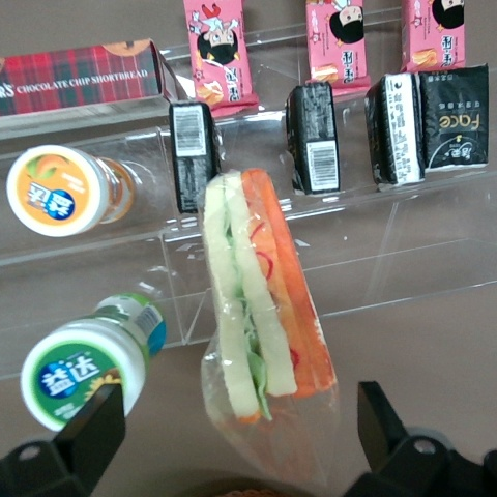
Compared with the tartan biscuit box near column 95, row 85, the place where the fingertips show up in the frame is lower.
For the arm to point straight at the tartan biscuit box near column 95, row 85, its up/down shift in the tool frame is 6 inches up.
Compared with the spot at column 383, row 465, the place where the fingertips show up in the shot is higher.
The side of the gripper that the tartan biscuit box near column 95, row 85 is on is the left.
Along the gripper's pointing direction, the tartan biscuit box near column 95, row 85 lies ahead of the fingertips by 6 inches.
